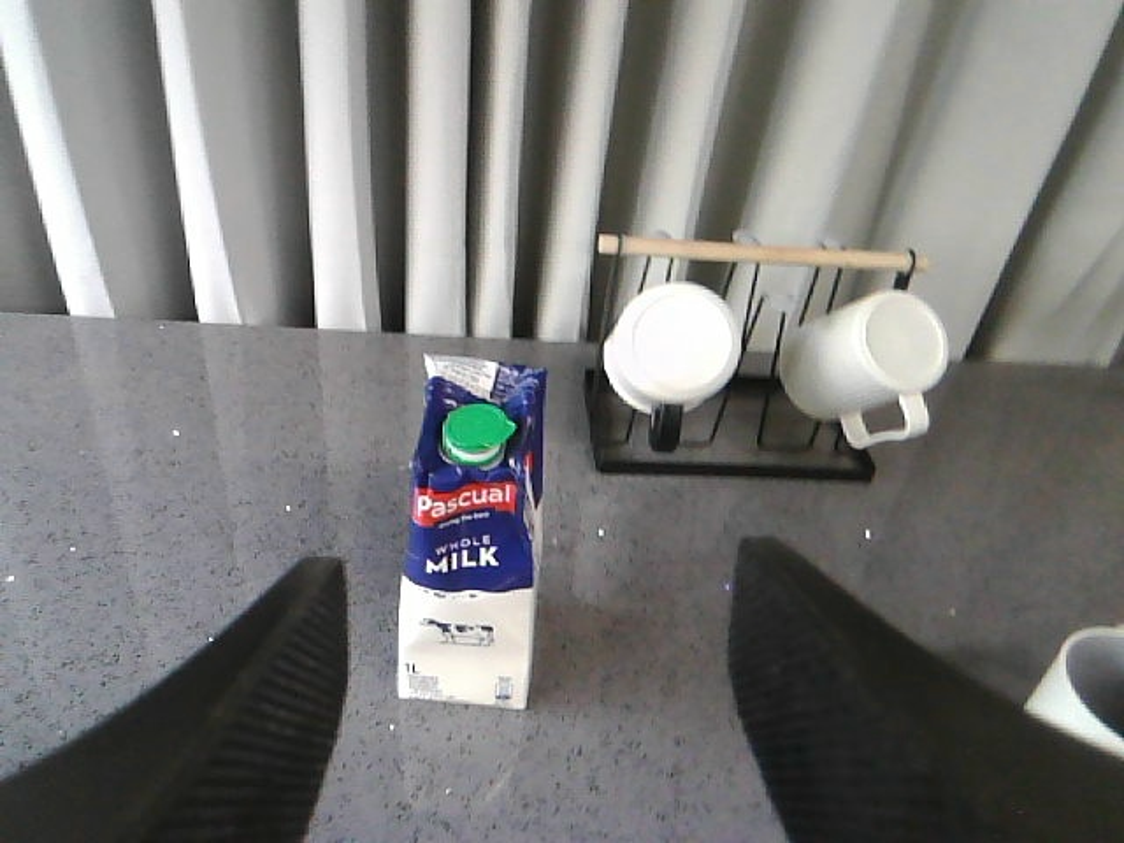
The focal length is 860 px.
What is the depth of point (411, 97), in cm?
69.8
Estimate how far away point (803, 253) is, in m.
0.649
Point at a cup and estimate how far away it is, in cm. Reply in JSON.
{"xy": [875, 352], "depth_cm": 60.2}
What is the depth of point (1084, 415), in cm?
81.3
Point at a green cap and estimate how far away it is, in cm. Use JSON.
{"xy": [478, 429], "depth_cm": 40.8}
